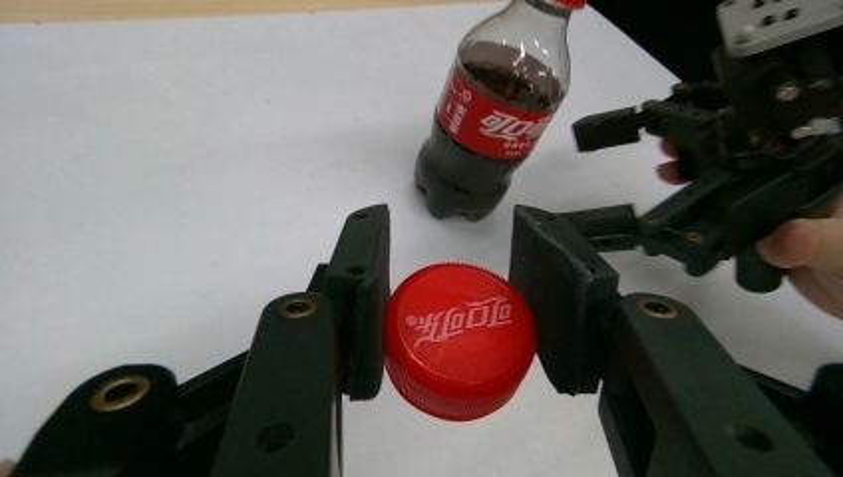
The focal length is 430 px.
Query: Estimate the distance from the camera to the red cap. Roughly is fine.
Result: ~8 centimeters
Query: Can you estimate how wide the red cap actually is? Roughly is fine.
Result: ~3 centimeters
